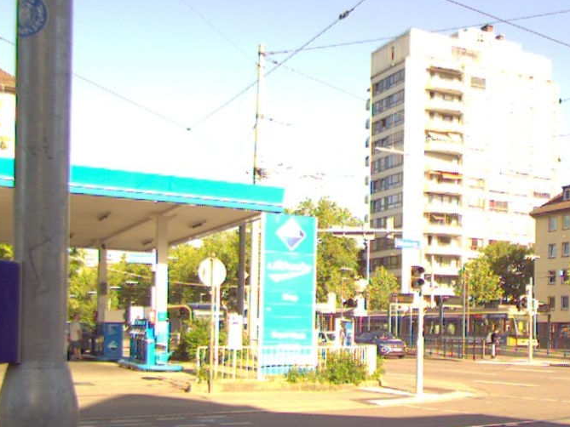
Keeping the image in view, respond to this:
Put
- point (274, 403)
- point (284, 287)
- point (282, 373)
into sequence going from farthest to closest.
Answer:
1. point (284, 287)
2. point (282, 373)
3. point (274, 403)

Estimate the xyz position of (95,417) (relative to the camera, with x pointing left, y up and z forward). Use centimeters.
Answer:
(293, -308, 1335)

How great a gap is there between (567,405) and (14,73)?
46.3 feet

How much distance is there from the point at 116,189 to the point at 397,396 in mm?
9941

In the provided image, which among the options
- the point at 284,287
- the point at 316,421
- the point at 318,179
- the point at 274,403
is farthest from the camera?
the point at 318,179

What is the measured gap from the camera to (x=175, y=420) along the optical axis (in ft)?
41.1

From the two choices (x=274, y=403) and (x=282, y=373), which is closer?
(x=274, y=403)

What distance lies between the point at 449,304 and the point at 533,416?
55.8 meters

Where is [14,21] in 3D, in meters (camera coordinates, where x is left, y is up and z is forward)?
(0.48, 0.33, 1.67)

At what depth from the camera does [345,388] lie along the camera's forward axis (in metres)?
18.1

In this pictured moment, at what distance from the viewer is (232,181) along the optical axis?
79.5 feet

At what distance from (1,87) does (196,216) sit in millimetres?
26675

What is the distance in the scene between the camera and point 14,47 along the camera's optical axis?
69.8 inches

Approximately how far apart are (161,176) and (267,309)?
5576 mm

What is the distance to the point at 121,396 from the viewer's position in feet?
52.4

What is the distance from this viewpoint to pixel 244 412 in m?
13.9

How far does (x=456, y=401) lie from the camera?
15594mm

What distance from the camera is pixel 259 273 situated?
19912 mm

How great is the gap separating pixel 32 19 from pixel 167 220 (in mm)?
28539

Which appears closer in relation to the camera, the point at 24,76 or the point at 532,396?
the point at 24,76

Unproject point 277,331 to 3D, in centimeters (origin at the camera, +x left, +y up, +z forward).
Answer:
(16, -268, 1984)

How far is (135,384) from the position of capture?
18.4m

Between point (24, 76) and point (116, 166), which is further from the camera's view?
point (116, 166)
